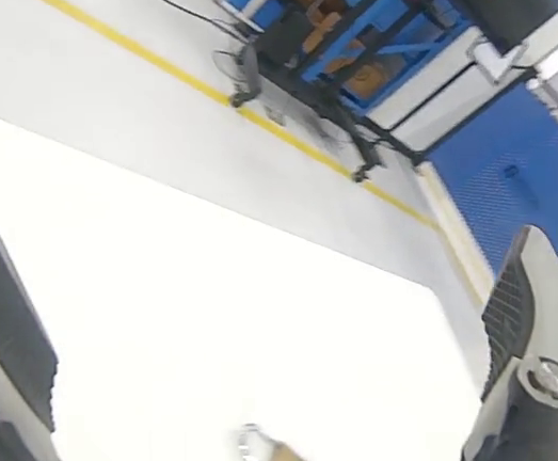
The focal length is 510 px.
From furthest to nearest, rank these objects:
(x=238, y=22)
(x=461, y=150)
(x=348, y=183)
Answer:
(x=461, y=150)
(x=238, y=22)
(x=348, y=183)

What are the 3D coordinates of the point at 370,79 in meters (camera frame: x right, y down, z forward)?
(0.620, -1.019, 3.421)

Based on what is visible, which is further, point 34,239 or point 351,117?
point 351,117

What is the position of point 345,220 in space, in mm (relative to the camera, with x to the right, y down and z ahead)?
(339, -53, 2627)

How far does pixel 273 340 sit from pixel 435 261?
2.87 m

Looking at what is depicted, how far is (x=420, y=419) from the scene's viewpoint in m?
0.69

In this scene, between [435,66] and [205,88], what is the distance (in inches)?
73.01

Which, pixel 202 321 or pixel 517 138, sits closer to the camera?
pixel 202 321

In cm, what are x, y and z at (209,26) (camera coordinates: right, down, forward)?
(-39.5, -116.5, 285.7)

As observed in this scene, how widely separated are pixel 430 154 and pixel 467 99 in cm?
51.4

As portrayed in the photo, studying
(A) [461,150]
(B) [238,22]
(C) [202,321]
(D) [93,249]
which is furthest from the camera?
(A) [461,150]

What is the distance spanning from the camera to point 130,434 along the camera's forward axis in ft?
1.26

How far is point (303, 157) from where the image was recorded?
2712mm

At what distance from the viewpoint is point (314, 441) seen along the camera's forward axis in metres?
0.52

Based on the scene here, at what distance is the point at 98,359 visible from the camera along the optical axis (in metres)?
0.40

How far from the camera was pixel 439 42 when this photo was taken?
3293mm

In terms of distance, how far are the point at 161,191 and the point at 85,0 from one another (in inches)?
74.91

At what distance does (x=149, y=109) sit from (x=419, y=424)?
162.2 centimetres

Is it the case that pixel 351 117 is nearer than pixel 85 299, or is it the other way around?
pixel 85 299

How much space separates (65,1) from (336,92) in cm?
156.8

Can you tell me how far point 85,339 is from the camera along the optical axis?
398mm

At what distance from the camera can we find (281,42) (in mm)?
2595

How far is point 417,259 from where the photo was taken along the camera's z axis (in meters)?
3.05
